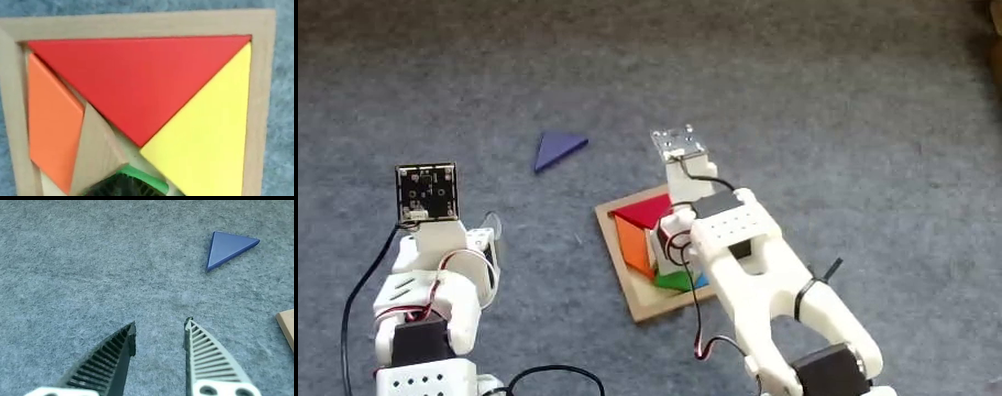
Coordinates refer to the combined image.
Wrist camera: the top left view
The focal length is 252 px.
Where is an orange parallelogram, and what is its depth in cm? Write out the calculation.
Position in the image: (54, 129)
Endpoints: (28, 124), (82, 124)
Size in the image = 82 − 28 = 54 px
Physical size ≈ 2.6 cm
Distance = focal length × physical size / size in the image = 252 × 2.6 / 54 = 12.1 cm
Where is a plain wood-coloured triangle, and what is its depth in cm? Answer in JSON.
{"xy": [96, 154], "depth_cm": 12.0}
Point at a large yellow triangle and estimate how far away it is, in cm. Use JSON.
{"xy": [205, 152], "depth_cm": 11.8}
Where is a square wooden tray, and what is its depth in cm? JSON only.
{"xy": [13, 112], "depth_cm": 12.0}
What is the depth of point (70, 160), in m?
0.122
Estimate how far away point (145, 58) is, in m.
0.110
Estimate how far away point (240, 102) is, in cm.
11.3
